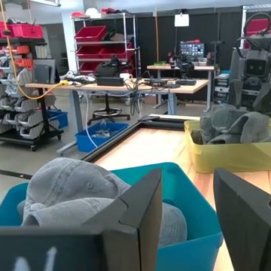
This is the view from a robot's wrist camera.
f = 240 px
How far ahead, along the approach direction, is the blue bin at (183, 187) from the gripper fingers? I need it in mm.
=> 240mm.
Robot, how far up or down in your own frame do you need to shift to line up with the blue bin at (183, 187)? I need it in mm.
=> Down: 150mm.
